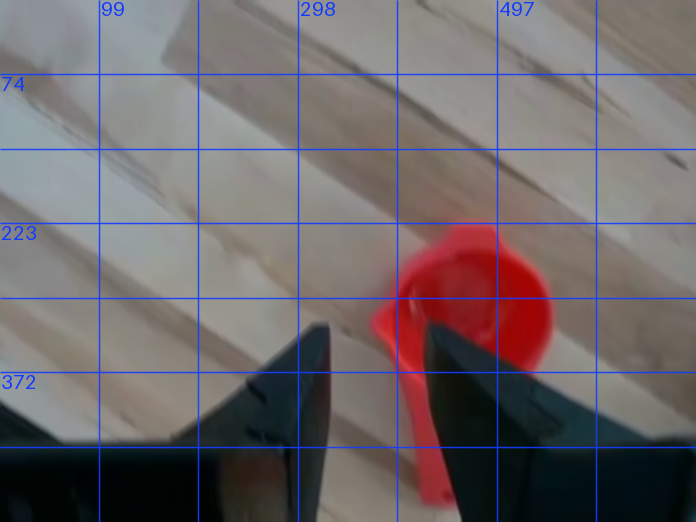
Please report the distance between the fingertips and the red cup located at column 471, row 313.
99 millimeters

